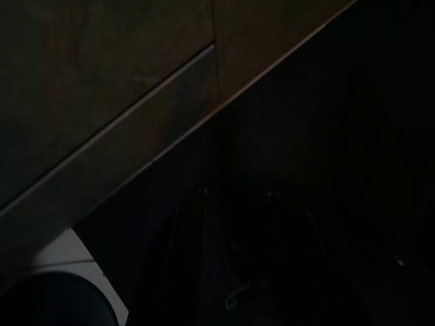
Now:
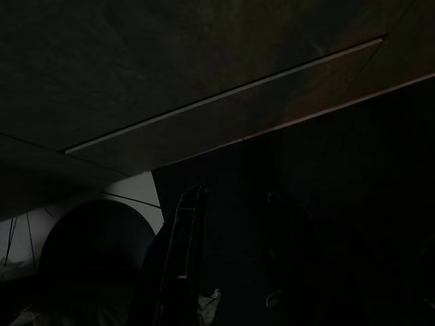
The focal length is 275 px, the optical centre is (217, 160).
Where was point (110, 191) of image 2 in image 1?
[37, 263]
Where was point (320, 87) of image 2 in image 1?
[188, 100]
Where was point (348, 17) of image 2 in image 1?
[152, 48]
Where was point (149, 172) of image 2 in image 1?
[70, 229]
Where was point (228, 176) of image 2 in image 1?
[150, 203]
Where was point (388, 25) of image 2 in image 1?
[207, 34]
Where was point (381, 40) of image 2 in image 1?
[213, 46]
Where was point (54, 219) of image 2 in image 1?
out of view
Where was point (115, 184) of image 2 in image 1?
[39, 254]
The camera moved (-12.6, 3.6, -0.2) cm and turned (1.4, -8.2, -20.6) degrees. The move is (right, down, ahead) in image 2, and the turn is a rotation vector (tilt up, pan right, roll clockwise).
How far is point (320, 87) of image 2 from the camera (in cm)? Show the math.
In image 1: (188, 100)
Lens distortion: small
Without the rotation = (188, 100) rotated by (-1.4, 8.2, 20.6) degrees = (248, 108)
Parallax in x = 248 − 320 = -72 px
Pixels from centre = 248 − 217 = 31 px
Depth = (focal length × move right − pixels from centre × move ahead) / parallax = (275 × (-12.6) − 31 × (-0.2)) / (-72) = (-3465 − (-6.2)) / (-72) = -3458.8 / (-72) = 48.0 cm
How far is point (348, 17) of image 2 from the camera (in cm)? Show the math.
In image 1: (152, 48)
Lens distortion: small
Without the rotation = (152, 48) rotated by (-1.4, 8.2, 20.6) degrees = (233, 49)
Parallax in x = 233 − 348 = -115 px
Pixels from centre = 233 − 217 = 16 px
Depth = (focal length × move right − pixels from centre × move ahead) / parallax = (275 × (-12.6) − 16 × (-0.2)) / (-115) = (-3465 − (-3.2)) / (-115) = -3461.8 / (-115) = 30.1 cm
